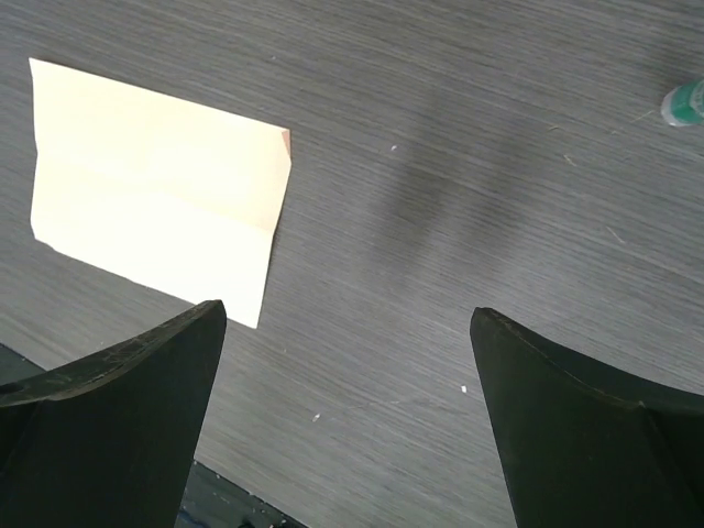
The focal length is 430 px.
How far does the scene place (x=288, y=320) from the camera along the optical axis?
29.9 cm

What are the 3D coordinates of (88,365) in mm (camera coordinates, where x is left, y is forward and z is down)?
(56, 90, 22)

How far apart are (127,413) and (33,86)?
341mm

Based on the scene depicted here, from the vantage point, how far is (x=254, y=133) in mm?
275

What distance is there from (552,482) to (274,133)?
0.24 metres

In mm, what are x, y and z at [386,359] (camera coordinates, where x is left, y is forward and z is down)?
(-22, 284, 63)

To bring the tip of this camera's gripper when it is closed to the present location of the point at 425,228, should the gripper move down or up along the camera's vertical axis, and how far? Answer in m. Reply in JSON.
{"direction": "up", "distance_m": 0.039}

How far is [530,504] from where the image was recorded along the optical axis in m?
0.10

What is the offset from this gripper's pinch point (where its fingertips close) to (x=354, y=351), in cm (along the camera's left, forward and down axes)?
(-0.4, 14.0, 4.1)

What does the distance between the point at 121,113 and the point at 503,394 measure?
30.9cm

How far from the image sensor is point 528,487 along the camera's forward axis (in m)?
0.10

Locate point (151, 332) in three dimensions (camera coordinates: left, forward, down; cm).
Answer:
(5.4, 11.3, 1.8)

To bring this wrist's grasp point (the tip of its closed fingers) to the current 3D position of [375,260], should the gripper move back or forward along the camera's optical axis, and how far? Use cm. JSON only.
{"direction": "forward", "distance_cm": 12.2}

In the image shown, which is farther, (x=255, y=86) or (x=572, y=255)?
(x=255, y=86)

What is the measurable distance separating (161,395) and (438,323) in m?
0.19

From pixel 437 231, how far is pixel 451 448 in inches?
5.73

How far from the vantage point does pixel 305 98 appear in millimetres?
262

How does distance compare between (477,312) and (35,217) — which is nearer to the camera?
(477,312)

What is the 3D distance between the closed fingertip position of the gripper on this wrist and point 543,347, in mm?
67

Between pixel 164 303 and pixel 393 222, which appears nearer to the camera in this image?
pixel 393 222

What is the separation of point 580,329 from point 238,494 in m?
0.29

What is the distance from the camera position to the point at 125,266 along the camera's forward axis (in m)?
0.33

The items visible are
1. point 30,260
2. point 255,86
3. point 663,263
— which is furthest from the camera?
point 30,260

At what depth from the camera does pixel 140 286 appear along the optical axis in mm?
330

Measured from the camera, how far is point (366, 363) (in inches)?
11.37

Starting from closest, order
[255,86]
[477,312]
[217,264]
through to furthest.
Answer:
[477,312], [255,86], [217,264]

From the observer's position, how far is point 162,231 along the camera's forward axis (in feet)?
1.02
